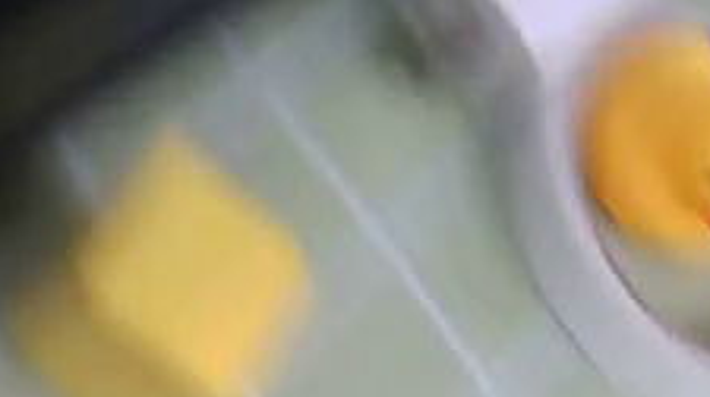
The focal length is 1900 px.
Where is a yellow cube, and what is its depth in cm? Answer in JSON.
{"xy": [165, 313], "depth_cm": 34.8}
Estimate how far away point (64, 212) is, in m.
0.387
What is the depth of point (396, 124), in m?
0.441
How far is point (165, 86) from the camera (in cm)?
41.3
